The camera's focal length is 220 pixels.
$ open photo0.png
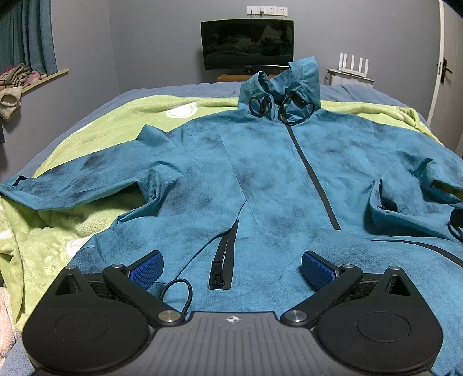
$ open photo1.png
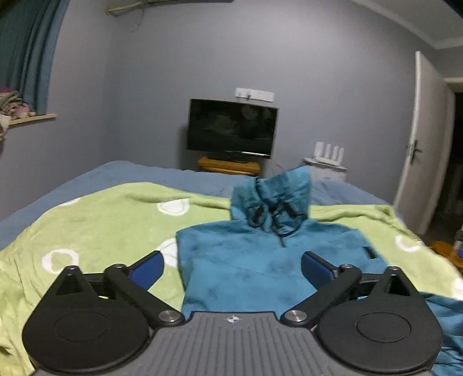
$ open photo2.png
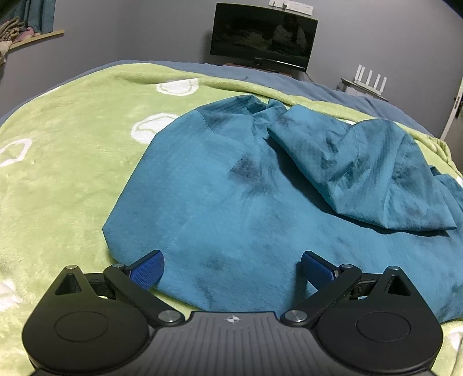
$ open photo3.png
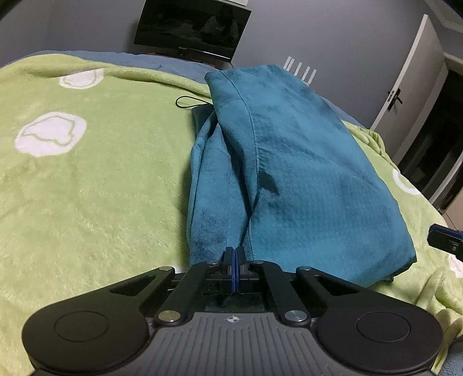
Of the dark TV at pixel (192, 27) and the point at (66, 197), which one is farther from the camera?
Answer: The dark TV at pixel (192, 27), by depth.
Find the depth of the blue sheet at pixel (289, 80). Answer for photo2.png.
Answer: Looks like 72.6 centimetres.
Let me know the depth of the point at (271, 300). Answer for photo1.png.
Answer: 43.2 centimetres.
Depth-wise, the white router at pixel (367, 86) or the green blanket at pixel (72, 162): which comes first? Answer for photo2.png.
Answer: The green blanket is closest.
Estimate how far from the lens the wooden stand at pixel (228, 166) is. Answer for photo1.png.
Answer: Its depth is about 186.9 centimetres.
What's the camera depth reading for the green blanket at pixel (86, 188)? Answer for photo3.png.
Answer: That's 18.9 centimetres.
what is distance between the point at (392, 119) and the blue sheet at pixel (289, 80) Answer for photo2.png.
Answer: ~46.8 centimetres
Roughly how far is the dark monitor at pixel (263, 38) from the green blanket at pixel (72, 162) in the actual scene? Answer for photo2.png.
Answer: 169.1 centimetres or so.
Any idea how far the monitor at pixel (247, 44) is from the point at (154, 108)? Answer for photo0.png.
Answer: That's roughly 132.9 centimetres.
